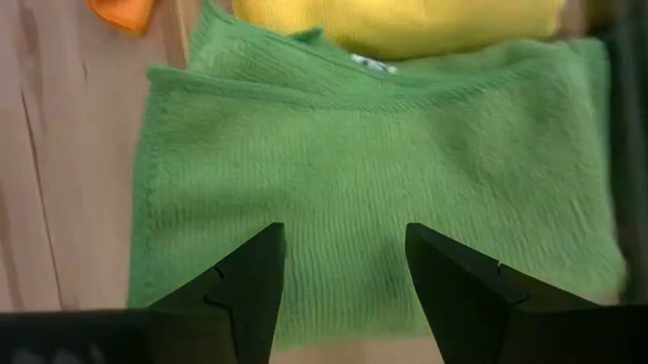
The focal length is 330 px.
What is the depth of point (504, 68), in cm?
14.8
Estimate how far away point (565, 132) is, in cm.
13.5
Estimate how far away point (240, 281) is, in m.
0.07
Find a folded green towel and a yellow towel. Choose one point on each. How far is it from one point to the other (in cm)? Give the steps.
Folded green towel: pixel (375, 182), depth: about 14.3 cm
Yellow towel: pixel (406, 23), depth: about 15.3 cm
Difference across the image: about 7.6 cm
Depth difference = 15.3 - 14.3 = 1.0 cm
Total distance = sqrt(difference across the image^2 + depth difference^2) = sqrt(7.6^2 + 1.0^2) = 7.7 cm
